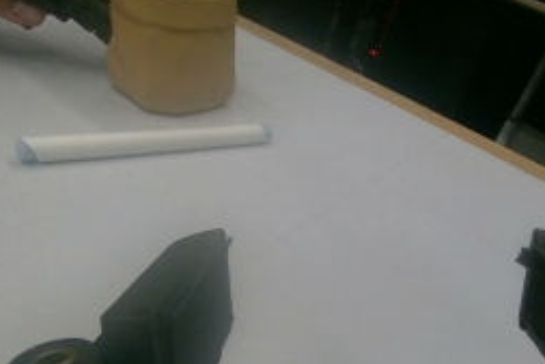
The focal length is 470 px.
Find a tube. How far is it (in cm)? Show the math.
Location: (143, 145)
Opposite edges: (18, 151), (270, 136)
Apparent span = sqrt((270 - 18)**2 + (151 - 136)**2) = 252 px
Actual span ~ 14.3 cm
Distance from the camera = focal length * actual span / apparent span = 470 * 14.3 / 252 = 26.7 cm
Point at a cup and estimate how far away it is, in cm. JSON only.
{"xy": [171, 50], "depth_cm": 27.4}
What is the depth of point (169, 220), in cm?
23.0
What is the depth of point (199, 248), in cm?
8.8
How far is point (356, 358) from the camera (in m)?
0.198
